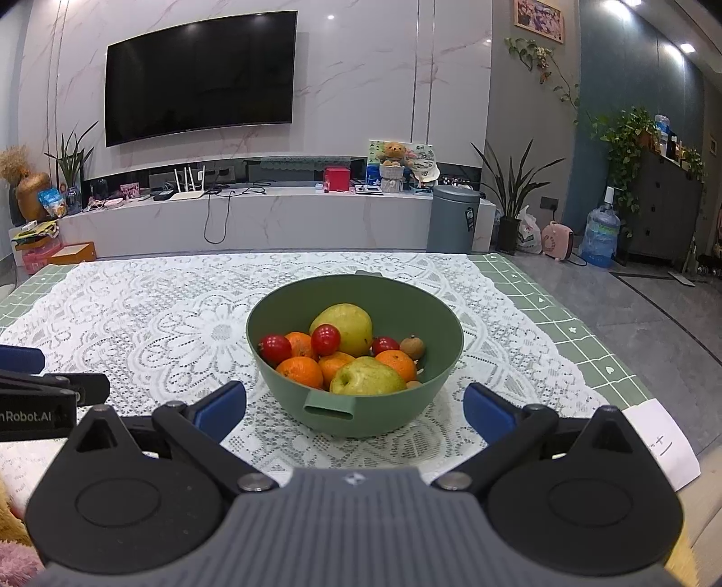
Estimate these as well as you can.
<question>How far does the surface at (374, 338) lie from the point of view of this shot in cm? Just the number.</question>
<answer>40.4</answer>
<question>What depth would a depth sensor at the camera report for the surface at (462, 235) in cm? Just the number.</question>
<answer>165.0</answer>
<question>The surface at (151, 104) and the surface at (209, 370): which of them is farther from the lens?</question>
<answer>surface at (151, 104)</answer>
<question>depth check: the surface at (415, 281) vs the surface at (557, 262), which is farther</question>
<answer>surface at (557, 262)</answer>
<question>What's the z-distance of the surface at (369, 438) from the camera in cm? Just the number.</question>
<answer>28.4</answer>
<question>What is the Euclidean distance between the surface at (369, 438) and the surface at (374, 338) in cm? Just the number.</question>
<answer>14.3</answer>
